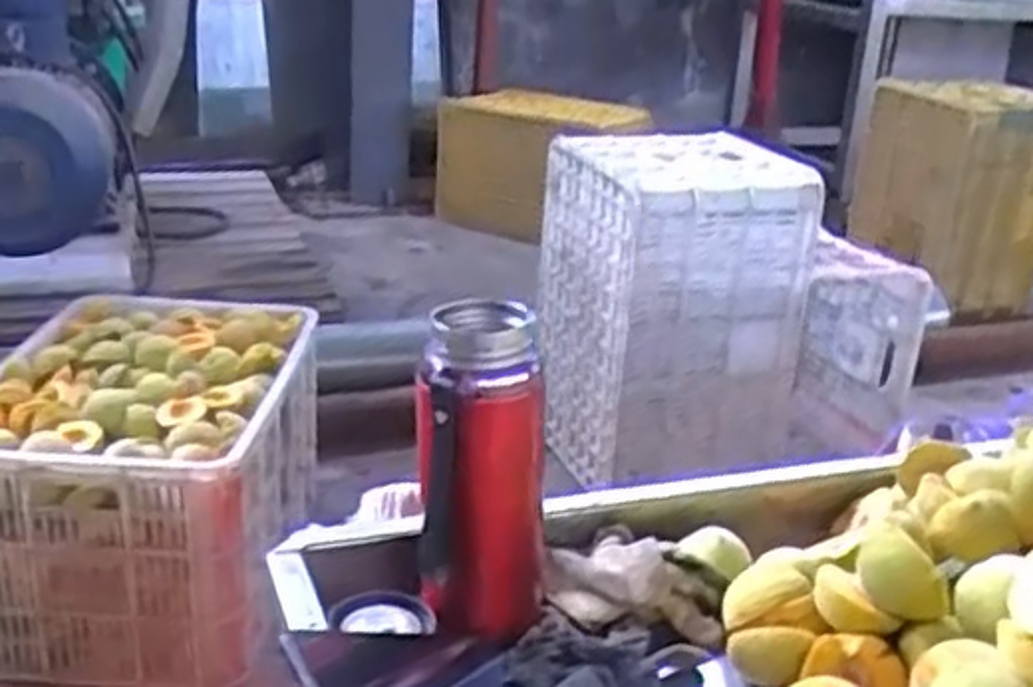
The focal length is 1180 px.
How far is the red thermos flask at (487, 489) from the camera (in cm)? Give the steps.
Opposite edges: (478, 299), (478, 636)
True size ~ 20.4 cm
Size in pixels = 636 - 299 = 337 px
Distance from the camera = focal length * true size / size in pixels = 1180 * 20.4 / 337 = 71.4 cm
